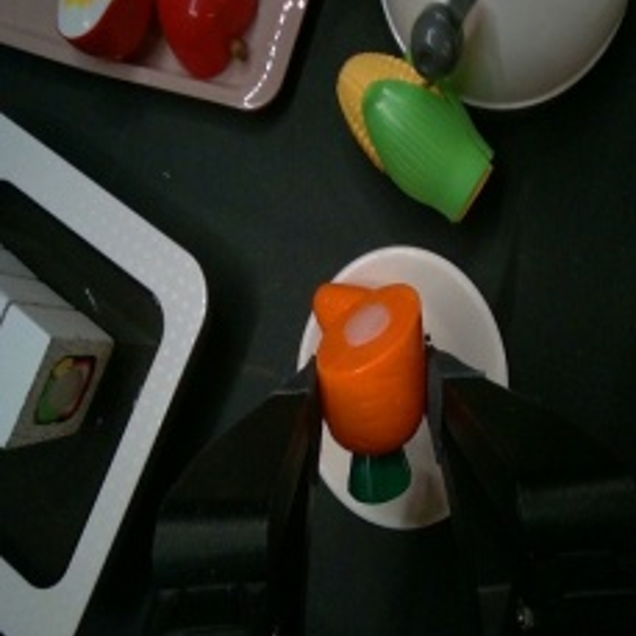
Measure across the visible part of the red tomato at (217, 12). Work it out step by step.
Actual span: about 4.9 cm
Edges: (159, 12), (254, 12)
Span in pixels = 254 - 159 = 95 px
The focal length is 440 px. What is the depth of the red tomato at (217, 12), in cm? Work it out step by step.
Depth = focal length * actual span / span in pixels = 440 * 4.9 / 95 = 22.7 cm
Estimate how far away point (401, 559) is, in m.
0.217
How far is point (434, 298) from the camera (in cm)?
21.8
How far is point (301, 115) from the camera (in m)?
0.243
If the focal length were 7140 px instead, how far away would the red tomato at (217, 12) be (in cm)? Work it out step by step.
Depth = focal length * actual span / span in pixels = 7140 * 4.9 / 95 = 368.3 cm
